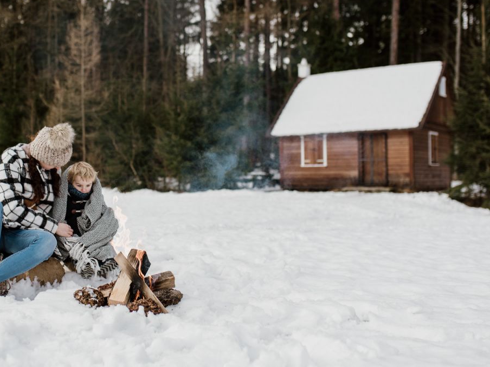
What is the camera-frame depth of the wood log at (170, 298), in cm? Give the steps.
Edge pixels: (155, 294), (183, 294)
Actual span across the line of sight ≈ 23.0 cm
Apparent span = 183 − 155 = 28 px
Focal length ≈ 490 px
Distance from the camera = focal length × actual span / apparent span = 490 × 23.0 / 28 = 402.5 cm
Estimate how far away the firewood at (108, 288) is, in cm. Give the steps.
Edge pixels: (113, 280), (105, 297)
Actual span across the line of sight ≈ 15.3 cm
Apparent span = √((113 − 105)² + (297 − 280)²) = 19 px
Distance from the camera = focal length × actual span / apparent span = 490 × 15.3 / 19 = 394.6 cm
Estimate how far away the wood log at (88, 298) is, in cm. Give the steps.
Edge pixels: (74, 292), (106, 303)
Actual span across the line of sight ≈ 27.4 cm
Apparent span = √((106 − 74)² + (303 − 292)²) = 34 px
Distance from the camera = focal length × actual span / apparent span = 490 × 27.4 / 34 = 394.9 cm
